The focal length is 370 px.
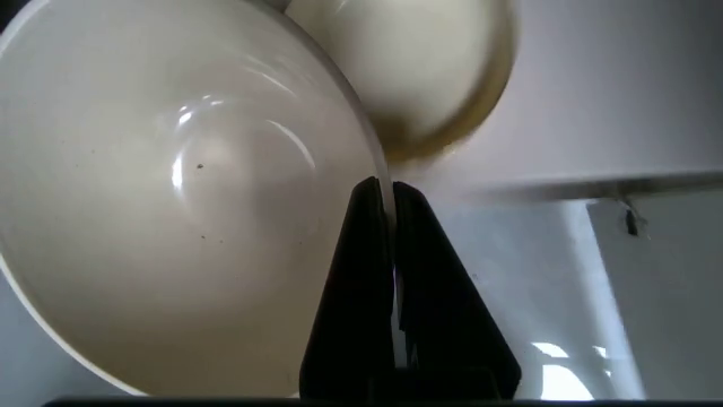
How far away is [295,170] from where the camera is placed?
0.179 m

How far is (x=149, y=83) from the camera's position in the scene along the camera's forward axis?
0.542 ft

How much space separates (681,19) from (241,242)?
10.62 inches

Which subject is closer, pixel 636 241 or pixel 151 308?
pixel 151 308

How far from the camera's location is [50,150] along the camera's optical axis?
0.156m

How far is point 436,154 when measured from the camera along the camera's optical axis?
9.55 inches

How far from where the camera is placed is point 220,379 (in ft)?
0.522

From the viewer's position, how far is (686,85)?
0.664 feet

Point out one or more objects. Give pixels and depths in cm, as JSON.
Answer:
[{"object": "bowl", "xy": [181, 193], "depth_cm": 18.8}, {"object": "smaller cream dish", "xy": [418, 68], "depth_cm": 24.5}]

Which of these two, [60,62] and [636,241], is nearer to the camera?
[60,62]

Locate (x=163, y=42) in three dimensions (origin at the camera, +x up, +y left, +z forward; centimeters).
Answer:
(6.7, 8.4, 15.4)

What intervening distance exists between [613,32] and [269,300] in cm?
24.5

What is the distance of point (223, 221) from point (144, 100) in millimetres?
67

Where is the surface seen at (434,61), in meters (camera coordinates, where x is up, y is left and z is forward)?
(0.092, -0.048, 0.242)

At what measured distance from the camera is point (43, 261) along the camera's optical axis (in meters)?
0.156

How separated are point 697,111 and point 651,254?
0.197m

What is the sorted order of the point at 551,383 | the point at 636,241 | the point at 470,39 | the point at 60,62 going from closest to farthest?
1. the point at 60,62
2. the point at 470,39
3. the point at 636,241
4. the point at 551,383

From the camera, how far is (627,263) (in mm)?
402
